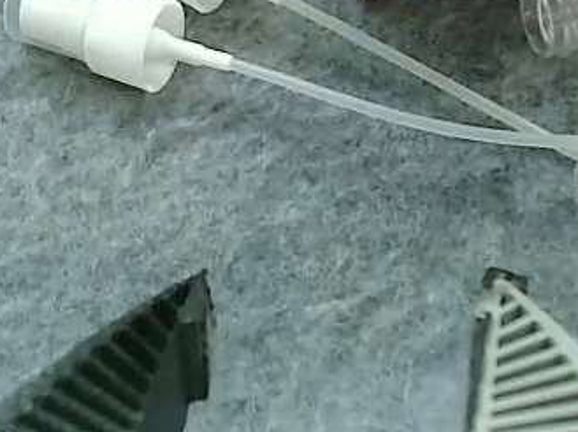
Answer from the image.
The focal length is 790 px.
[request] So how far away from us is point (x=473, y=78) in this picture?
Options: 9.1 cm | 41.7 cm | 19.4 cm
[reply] 19.4 cm
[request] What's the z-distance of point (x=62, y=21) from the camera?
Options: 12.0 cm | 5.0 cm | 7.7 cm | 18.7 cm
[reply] 18.7 cm
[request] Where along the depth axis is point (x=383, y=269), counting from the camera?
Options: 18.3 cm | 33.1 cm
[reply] 18.3 cm
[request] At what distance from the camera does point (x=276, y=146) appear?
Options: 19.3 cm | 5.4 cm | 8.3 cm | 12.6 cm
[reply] 19.3 cm
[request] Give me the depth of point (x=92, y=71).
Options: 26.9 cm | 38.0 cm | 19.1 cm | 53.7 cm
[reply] 19.1 cm
